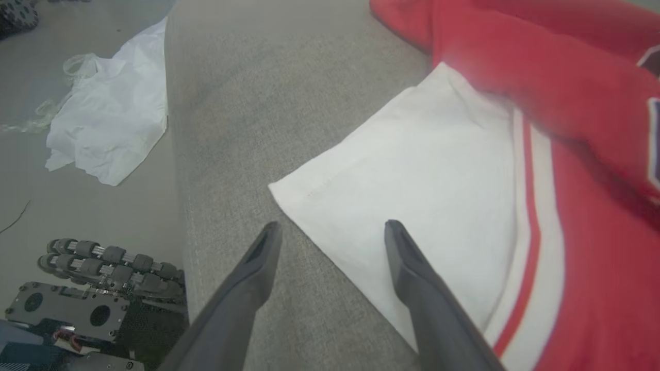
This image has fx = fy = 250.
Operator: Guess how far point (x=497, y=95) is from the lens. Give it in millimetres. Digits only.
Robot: 141
